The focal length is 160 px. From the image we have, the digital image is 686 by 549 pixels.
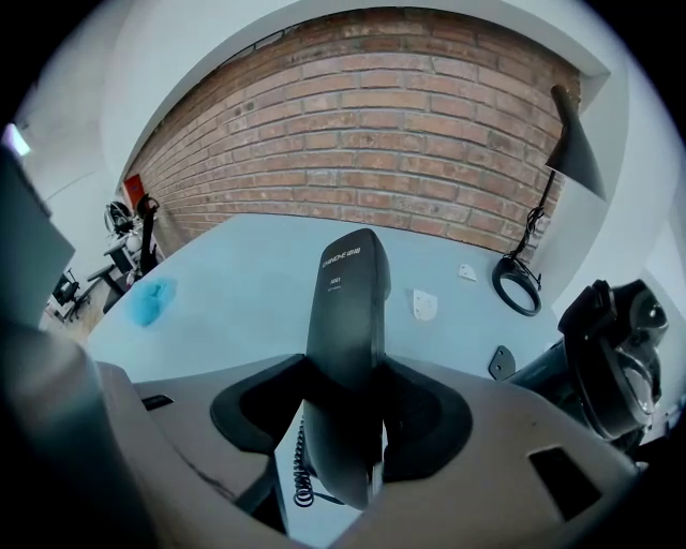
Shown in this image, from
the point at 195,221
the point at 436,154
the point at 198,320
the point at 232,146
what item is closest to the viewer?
the point at 198,320

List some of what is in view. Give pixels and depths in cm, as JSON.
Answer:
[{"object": "black telephone handset", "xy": [346, 321], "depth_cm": 9.5}]

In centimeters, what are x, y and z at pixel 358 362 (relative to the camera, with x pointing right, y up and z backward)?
(0.9, -5.0, -8.3)

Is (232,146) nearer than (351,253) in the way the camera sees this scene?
No

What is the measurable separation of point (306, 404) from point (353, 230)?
483mm

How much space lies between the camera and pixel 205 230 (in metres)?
0.922

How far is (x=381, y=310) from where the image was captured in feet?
0.308

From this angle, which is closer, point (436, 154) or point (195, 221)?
point (436, 154)

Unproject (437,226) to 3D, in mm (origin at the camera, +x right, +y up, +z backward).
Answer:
(309, 150, -468)

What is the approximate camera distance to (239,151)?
0.514 meters

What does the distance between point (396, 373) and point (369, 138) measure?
0.537 meters

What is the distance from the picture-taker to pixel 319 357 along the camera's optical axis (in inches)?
3.82

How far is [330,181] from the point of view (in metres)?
0.499

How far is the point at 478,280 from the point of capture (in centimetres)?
32.1

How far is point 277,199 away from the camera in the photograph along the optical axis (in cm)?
60.9

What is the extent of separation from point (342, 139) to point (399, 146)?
0.168 m

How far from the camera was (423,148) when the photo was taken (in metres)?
0.351

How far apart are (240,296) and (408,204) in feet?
1.696
